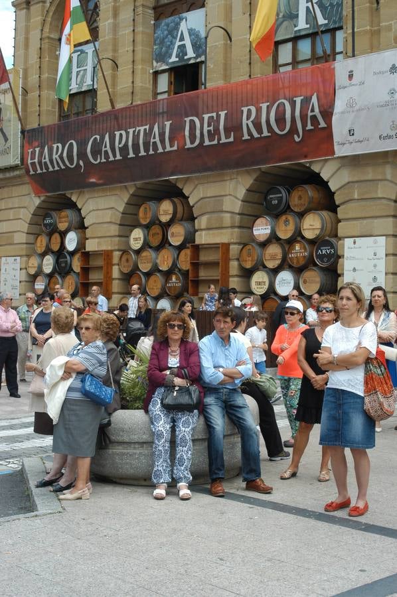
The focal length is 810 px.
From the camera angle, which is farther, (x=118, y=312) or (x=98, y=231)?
(x=98, y=231)

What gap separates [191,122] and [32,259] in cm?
943

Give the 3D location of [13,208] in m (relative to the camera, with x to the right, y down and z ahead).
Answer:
(-6.78, -3.30, 29.81)

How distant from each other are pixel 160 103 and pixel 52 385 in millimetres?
17283

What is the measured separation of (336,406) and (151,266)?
58.9 feet

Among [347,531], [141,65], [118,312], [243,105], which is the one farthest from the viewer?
[141,65]

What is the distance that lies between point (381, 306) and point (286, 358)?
2881 mm

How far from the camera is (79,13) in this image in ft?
77.2

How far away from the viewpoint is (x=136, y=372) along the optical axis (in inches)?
303

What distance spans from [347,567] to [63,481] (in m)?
2.96

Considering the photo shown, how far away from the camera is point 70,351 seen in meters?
7.20

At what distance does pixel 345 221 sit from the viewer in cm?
1922

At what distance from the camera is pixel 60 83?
24.1 meters

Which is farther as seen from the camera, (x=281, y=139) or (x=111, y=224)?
(x=111, y=224)

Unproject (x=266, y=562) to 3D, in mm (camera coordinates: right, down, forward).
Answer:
(435, 1687, 5199)

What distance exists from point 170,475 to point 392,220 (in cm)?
1259

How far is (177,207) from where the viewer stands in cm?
2355

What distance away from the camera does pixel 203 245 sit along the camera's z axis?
73.9 ft

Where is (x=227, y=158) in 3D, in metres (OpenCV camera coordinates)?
(0.76, -3.69, 21.48)

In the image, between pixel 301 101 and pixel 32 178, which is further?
pixel 32 178

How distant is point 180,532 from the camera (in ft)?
19.3

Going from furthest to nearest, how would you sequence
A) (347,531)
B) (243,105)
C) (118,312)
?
(243,105) → (118,312) → (347,531)

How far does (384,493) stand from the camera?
7.26 meters
